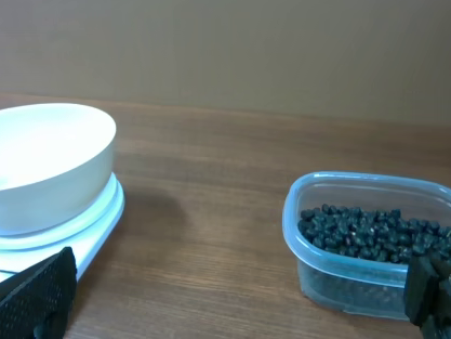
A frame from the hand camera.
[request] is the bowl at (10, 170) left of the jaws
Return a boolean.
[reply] true
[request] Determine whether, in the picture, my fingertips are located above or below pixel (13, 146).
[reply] below
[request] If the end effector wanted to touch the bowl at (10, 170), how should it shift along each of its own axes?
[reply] left: 0.256 m, down: 0.111 m, forward: 0.255 m
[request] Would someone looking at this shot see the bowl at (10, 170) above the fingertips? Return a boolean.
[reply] true
